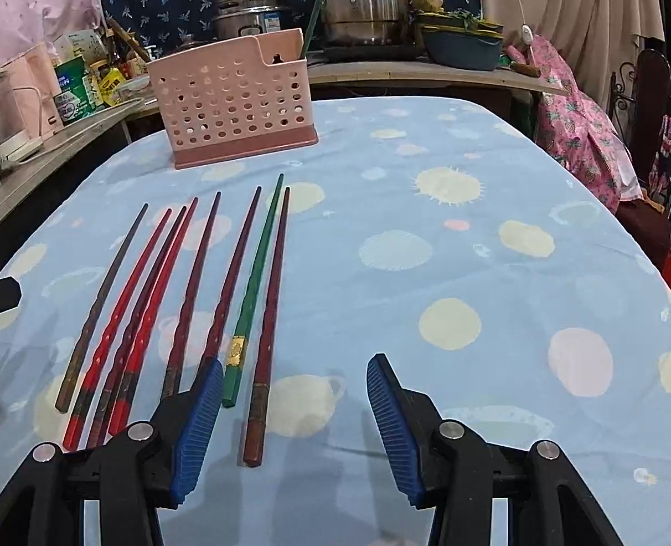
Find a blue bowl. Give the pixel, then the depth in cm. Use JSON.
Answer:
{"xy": [459, 46], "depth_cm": 67.8}

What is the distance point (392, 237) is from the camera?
23.9 cm

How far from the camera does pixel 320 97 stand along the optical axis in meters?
0.70

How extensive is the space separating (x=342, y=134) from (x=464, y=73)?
0.49 metres

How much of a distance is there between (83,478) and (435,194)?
0.29 meters

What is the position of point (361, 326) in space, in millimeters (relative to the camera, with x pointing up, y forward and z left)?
(-29, 183, -14)

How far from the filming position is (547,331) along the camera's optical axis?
16.6 centimetres

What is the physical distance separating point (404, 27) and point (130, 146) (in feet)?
2.60

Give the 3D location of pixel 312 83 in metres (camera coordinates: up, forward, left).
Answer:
(0.405, 0.656, 0.039)

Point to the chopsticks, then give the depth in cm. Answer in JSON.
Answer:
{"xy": [271, 323], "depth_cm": 18.6}

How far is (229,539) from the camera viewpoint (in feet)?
0.33

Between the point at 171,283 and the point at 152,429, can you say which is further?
the point at 171,283

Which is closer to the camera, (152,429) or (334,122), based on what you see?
(152,429)

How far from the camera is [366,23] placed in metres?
0.73

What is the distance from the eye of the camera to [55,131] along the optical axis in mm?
570

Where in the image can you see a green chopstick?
[318, 2]

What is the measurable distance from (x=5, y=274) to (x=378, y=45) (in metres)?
0.95

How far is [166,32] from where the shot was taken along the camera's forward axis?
968 millimetres

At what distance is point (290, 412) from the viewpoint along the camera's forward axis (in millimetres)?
147

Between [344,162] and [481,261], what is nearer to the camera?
[481,261]
